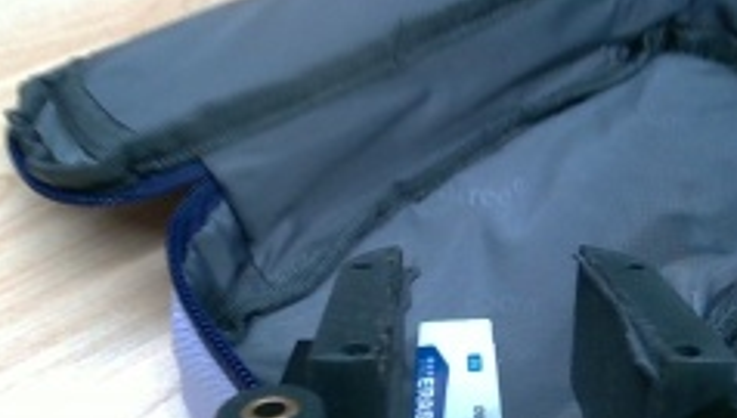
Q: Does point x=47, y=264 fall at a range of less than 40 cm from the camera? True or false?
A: true
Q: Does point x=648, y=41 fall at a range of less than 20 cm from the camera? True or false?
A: false
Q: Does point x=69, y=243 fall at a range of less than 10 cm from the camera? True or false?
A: false
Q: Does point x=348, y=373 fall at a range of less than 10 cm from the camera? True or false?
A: true
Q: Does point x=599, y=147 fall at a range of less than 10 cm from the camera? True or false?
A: false
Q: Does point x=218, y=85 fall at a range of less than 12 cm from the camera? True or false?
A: false
